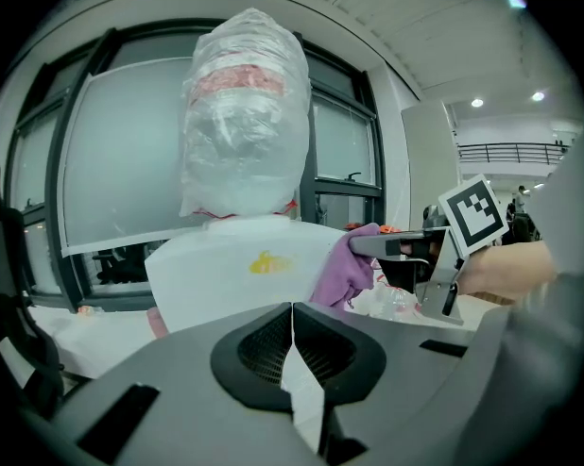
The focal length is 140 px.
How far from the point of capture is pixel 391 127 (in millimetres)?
1016

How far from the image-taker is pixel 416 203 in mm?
974

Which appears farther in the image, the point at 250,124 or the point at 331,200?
the point at 331,200

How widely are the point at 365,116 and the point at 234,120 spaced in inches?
62.61

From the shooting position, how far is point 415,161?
0.917 metres

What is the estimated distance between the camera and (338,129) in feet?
3.345

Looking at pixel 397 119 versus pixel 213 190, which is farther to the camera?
pixel 397 119

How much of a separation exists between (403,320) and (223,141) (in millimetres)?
1096

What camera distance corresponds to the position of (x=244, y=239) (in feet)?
0.545

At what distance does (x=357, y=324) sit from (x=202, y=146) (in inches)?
9.65

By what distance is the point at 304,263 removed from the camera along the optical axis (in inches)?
7.67

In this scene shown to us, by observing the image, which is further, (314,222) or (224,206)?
(314,222)

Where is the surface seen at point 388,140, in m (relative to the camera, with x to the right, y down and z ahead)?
(0.933, -0.898, 1.076)

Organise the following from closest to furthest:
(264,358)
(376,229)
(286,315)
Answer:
(264,358) < (286,315) < (376,229)

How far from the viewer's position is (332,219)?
5.038 ft

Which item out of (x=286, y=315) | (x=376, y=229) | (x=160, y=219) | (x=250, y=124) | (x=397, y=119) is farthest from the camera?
(x=397, y=119)

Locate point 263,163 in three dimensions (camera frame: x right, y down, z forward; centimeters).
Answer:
(-4.1, -9.9, 18.8)

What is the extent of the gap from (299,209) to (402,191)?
0.979 meters

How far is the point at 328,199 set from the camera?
1467 millimetres

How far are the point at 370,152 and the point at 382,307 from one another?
1.377 metres

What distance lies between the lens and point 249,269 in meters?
0.158

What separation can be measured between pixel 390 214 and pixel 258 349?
150.6 cm

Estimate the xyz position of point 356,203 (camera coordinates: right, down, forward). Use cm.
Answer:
(72.5, -33.4, 150.2)
